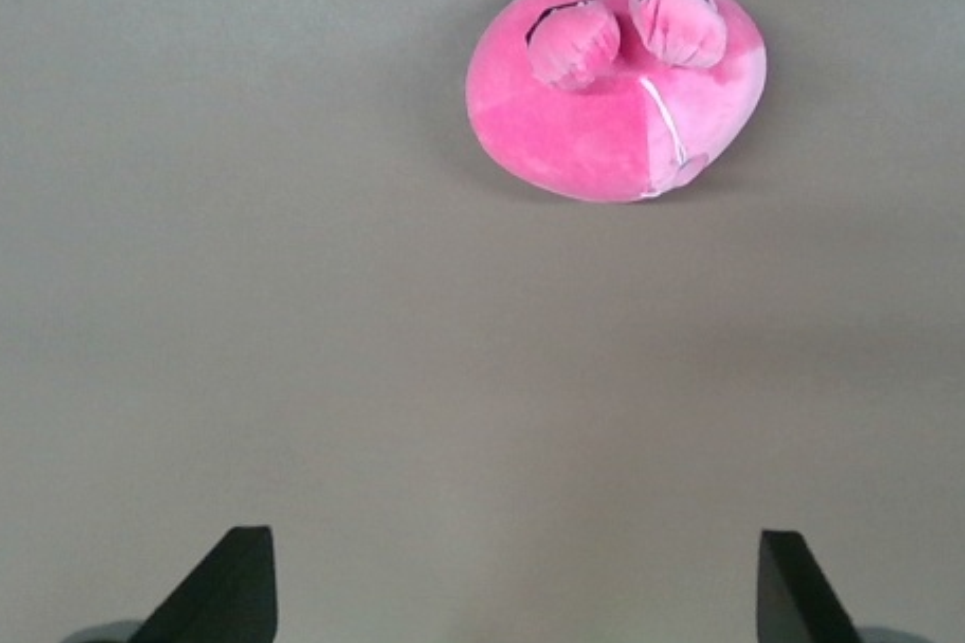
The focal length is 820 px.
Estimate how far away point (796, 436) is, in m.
0.662
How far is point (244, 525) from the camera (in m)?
0.693
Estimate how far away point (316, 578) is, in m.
0.704
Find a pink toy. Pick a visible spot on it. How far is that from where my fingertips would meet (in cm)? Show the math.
Where the fingertips would meet: at (515, 579), depth: about 16.4 cm
Pink toy: at (614, 79), depth: about 46.3 cm
Forward = object depth - fingertip depth = 46.3 - 16.4 = 29.9 cm
Right of the fingertips: about 3.7 cm
Down from the fingertips: about -16.9 cm
Straight-line distance = sqrt(forward^2 + right^2 + down^2) = sqrt(29.9^2 + 3.7^2 + (-16.9)^2) = 34.5 cm
